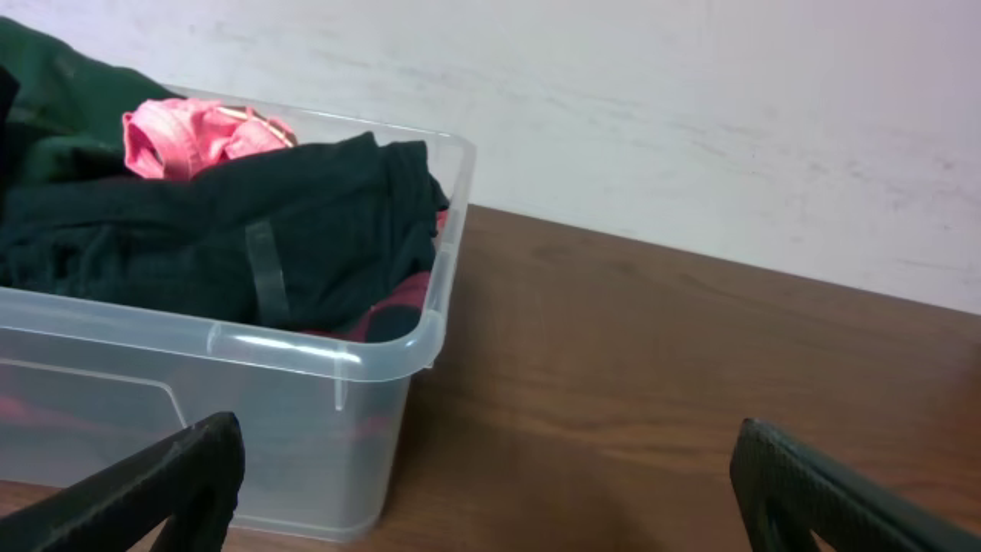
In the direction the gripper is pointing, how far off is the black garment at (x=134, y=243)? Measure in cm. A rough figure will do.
Around 14 centimeters forward.
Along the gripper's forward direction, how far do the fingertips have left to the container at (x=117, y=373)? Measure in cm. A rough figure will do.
8 centimeters ahead.
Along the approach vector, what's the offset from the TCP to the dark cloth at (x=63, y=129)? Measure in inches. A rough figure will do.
Looks like 10 inches.
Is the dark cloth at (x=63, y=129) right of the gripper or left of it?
The dark cloth at (x=63, y=129)? left.
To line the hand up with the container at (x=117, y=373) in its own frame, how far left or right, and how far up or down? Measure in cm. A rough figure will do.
Go 14 centimeters left and 4 centimeters down.
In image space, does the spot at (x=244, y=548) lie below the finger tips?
Yes.
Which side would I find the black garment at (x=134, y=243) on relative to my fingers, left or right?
Left for the black garment at (x=134, y=243).
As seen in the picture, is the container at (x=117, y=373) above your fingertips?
Yes.
